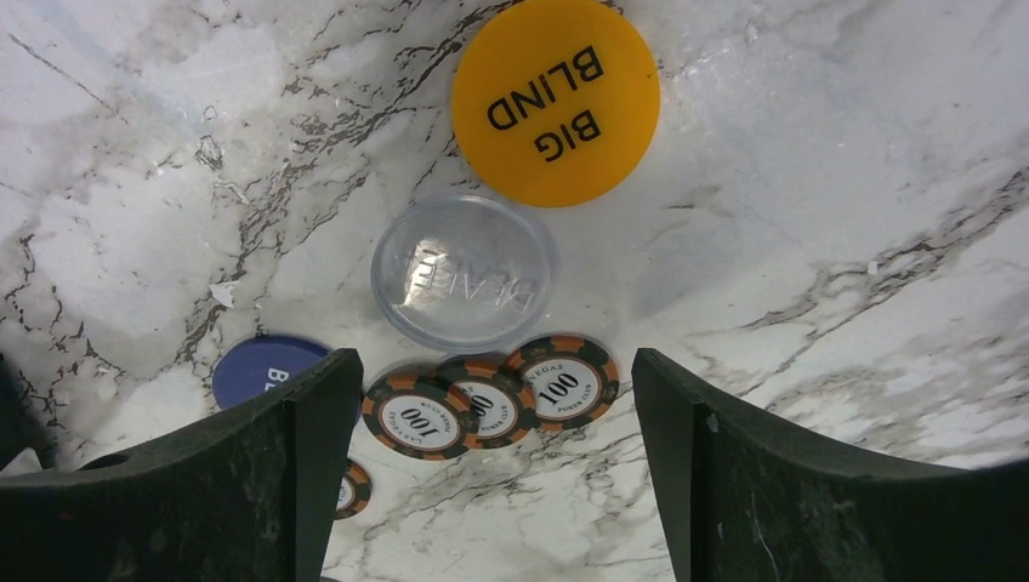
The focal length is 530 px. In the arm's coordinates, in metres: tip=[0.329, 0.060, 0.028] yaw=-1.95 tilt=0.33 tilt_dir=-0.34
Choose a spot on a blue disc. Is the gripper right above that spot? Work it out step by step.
Blue disc: pixel (269, 358)
Going straight down, the gripper lands at: (501, 329)
Gap right in the picture ~ -0.073 m
Gap up in the picture ~ -0.009 m
Picture right, in the arm's axes = (cos(yaw), sin(yaw)) = (cos(-1.95), sin(-1.95)) = (-0.370, -0.929)
Picture up, in the arm's axes = (-sin(yaw), cos(yaw)) = (0.929, -0.370)
Move = gap right * picture right + gap up * picture up = -0.073 * (-0.370, -0.929) + (-0.009) * (0.929, -0.370) = (0.019, 0.071) m
Goal = tip + move = (0.329, 0.060) + (0.019, 0.071) = (0.348, 0.131) m
Length of the move = sqrt(0.019**2 + 0.071**2) = 0.073 m
Lined up (within 0.02 m)? 0.073 >= 0.02, so no
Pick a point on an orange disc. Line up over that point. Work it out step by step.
Orange disc: pixel (555, 106)
Going straight down, the gripper lands at: (501, 329)
Gap right in the picture ~ 0.014 m
Gap up in the picture ~ 0.067 m
Picture right, in the arm's axes = (cos(yaw), sin(yaw)) = (cos(-1.95), sin(-1.95)) = (-0.370, -0.929)
Picture up, in the arm's axes = (-sin(yaw), cos(yaw)) = (0.929, -0.370)
Move = gap right * picture right + gap up * picture up = 0.014 * (-0.370, -0.929) + 0.067 * (0.929, -0.370) = (0.057, -0.038) m
Goal = tip + move = (0.329, 0.060) + (0.057, -0.038) = (0.386, 0.022) m
Length of the move = sqrt(0.057**2 + (-0.038)**2) = 0.069 m
Lined up before the move (within 0.02 m)? 0.069 >= 0.02, so no
